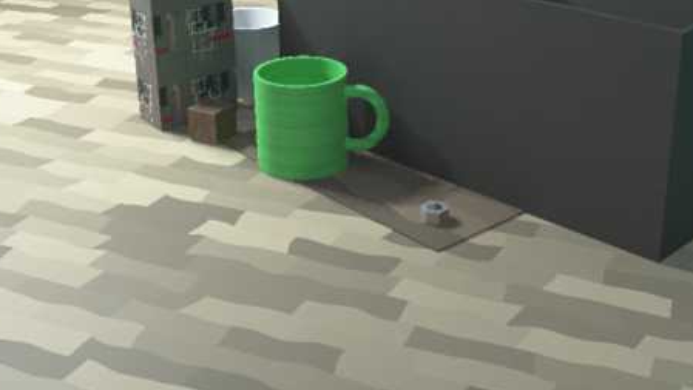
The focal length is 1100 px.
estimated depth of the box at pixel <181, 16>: 98.9 cm
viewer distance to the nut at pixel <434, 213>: 83.2 cm
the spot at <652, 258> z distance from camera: 78.2 cm
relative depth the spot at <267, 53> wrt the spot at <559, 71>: 28.6 cm
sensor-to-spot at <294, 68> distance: 94.9 cm
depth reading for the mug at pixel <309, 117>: 89.0 cm
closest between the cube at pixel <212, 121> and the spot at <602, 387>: The spot at <602, 387>
